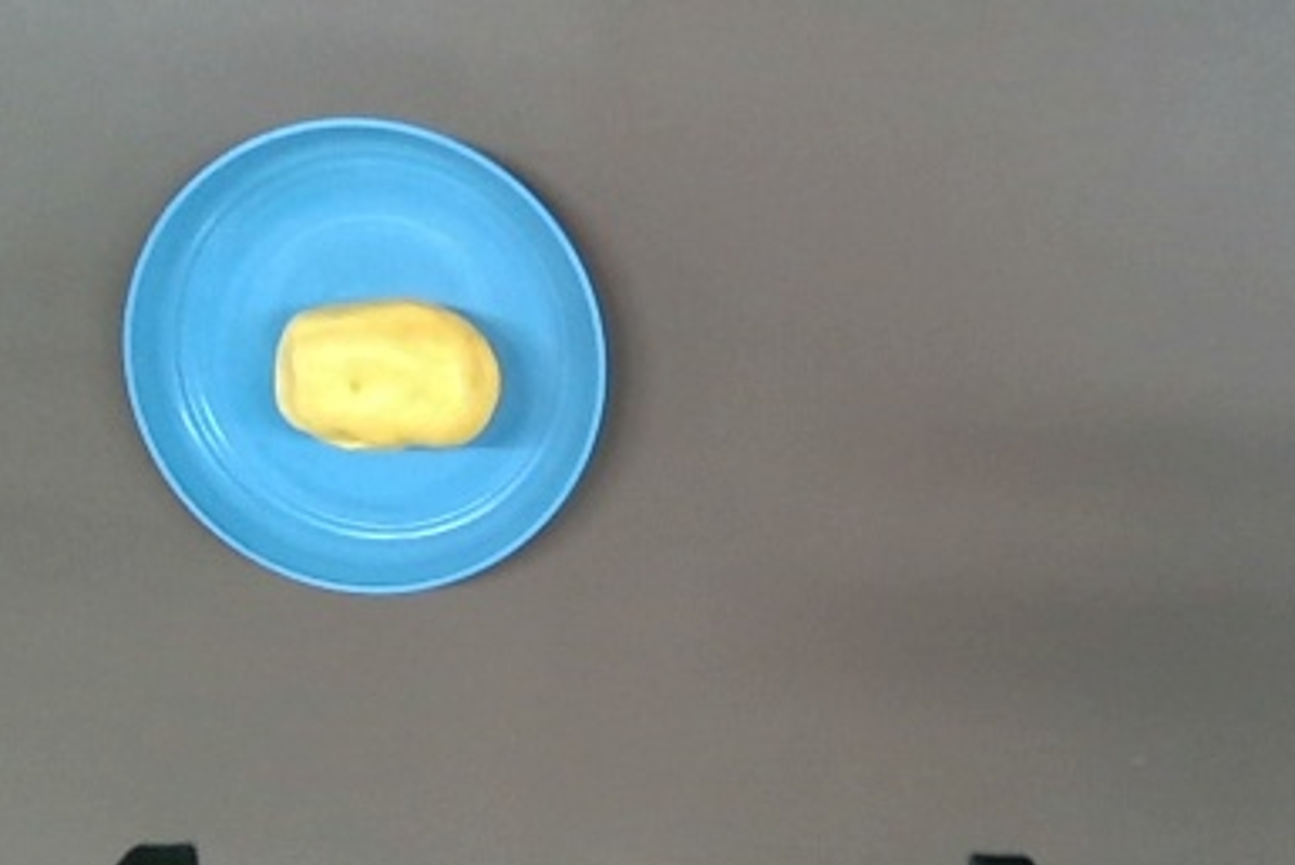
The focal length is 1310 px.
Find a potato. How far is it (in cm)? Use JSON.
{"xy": [391, 371], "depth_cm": 49.9}
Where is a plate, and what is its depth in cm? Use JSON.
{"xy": [341, 210], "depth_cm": 53.4}
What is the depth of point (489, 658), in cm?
58.3
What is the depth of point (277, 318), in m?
0.546
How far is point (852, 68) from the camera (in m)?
0.525
